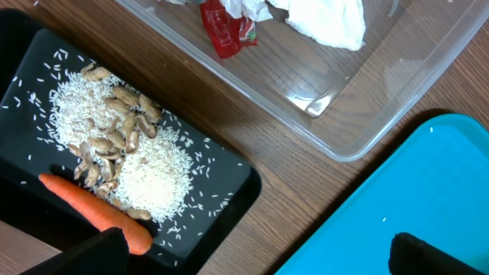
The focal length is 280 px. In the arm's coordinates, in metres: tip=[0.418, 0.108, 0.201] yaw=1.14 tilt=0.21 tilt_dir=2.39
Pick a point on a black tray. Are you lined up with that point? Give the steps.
Black tray: pixel (22, 45)
Where the gripper would land: (245, 126)
Error right in the image ≈ -0.208 m
Error up in the image ≈ 0.078 m
Image right, in the arm's axes = (cos(yaw), sin(yaw)) = (cos(1.14), sin(1.14)) = (0.418, 0.909)
Image up, in the arm's axes = (-sin(yaw), cos(yaw)) = (-0.909, 0.418)
Move = error right · image right + error up · image up = -0.208 · (0.418, 0.909) + 0.078 · (-0.909, 0.418) = (-0.158, -0.156) m
Target = tip + move = (0.418, 0.108) + (-0.158, -0.156) = (0.260, -0.048) m
Length of the move = √((-0.158)² + (-0.156)²) = 0.222 m
Lined up (within 0.02 m)? 0.222 ≥ 0.02, so no
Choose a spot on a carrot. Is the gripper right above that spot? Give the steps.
Carrot: pixel (103, 216)
Where the gripper would land: (245, 126)
Error right in the image ≈ -0.151 m
Error up in the image ≈ -0.093 m
Image right, in the arm's axes = (cos(yaw), sin(yaw)) = (cos(1.14), sin(1.14)) = (0.418, 0.909)
Image up, in the arm's axes = (-sin(yaw), cos(yaw)) = (-0.909, 0.418)
Move = error right · image right + error up · image up = -0.151 · (0.418, 0.909) + (-0.093) · (-0.909, 0.418) = (0.021, -0.176) m
Target = tip + move = (0.418, 0.108) + (0.021, -0.176) = (0.439, -0.068) m
Length of the move = √(0.021² + (-0.176)²) = 0.177 m
Lined up (within 0.02 m)? 0.177 ≥ 0.02, so no
